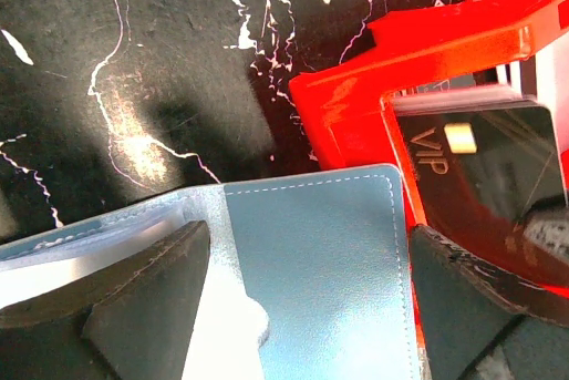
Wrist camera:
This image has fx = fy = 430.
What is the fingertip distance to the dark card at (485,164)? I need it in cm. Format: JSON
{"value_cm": 6.5}
